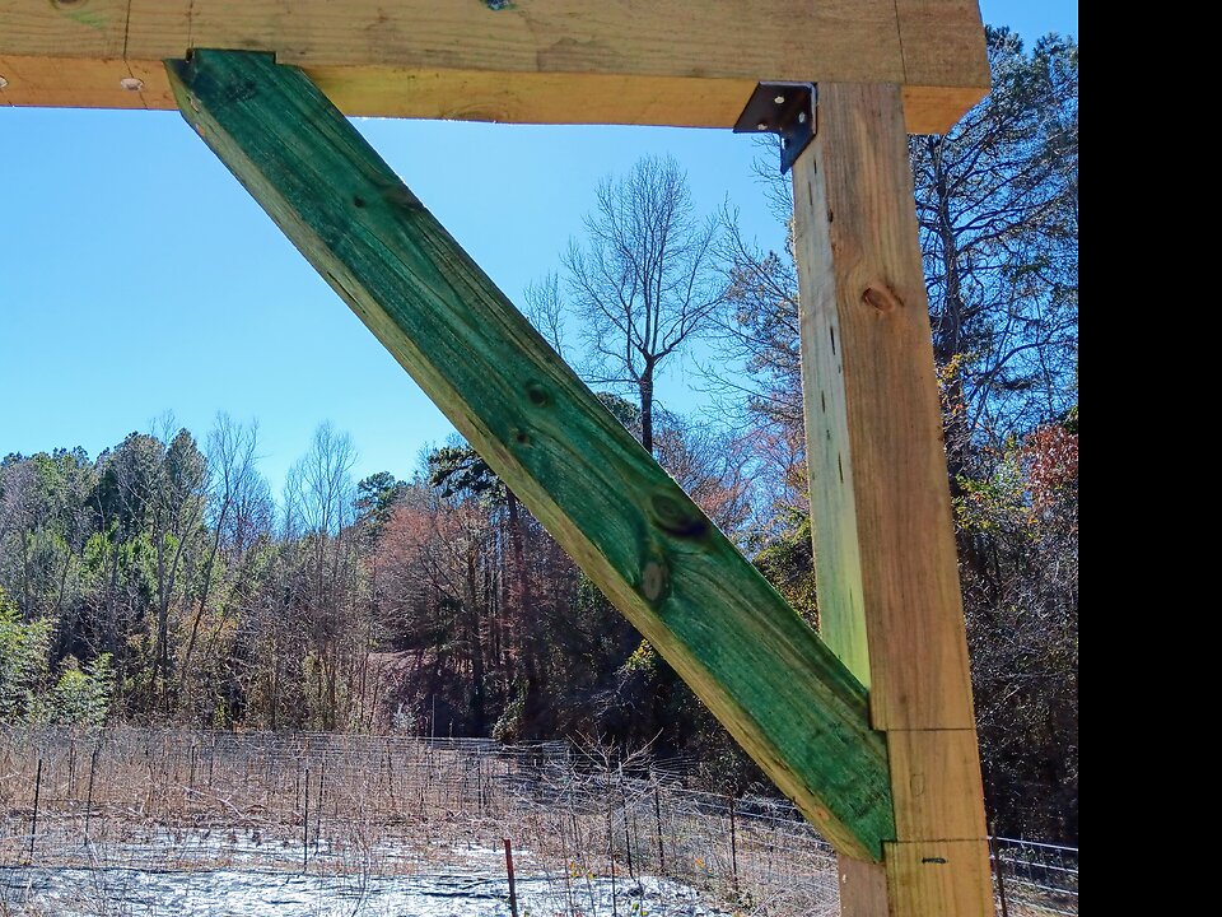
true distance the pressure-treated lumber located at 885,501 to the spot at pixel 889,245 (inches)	10
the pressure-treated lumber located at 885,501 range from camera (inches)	39
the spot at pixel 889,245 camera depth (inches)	41
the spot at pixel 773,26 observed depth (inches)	43
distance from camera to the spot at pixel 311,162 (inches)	42
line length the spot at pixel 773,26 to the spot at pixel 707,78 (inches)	3
